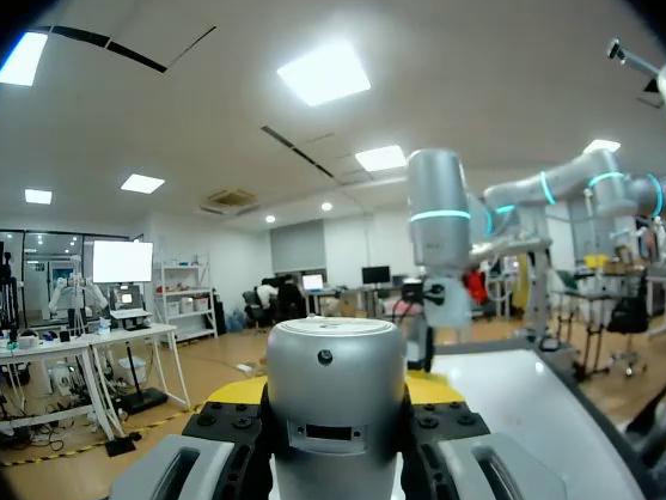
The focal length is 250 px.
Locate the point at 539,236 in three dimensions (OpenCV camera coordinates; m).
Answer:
(1.701, -0.156, 1.582)

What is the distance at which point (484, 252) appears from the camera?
146.0 cm

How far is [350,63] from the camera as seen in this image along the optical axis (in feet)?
4.998

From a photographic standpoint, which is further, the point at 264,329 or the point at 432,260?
the point at 264,329

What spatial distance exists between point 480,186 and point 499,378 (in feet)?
14.992

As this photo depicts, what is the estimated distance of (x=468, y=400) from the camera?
1.283 ft

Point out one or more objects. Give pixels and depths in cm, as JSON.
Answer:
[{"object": "probe", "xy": [336, 383], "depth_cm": 6.7}]

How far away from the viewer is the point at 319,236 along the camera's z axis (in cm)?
552.8

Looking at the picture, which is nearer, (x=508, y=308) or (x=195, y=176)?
(x=195, y=176)

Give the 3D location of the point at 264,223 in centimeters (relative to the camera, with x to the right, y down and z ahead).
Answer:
(-155.1, -62.6, 562.9)

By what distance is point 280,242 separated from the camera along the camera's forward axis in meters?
5.860

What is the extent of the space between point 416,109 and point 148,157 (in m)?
3.115

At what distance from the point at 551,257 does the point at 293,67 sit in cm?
530.2

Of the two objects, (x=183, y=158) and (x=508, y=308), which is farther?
(x=508, y=308)

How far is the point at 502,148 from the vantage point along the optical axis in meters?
2.798

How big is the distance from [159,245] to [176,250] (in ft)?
1.258

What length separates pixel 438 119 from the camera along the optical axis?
236.7 cm

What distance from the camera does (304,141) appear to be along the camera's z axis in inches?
110.79
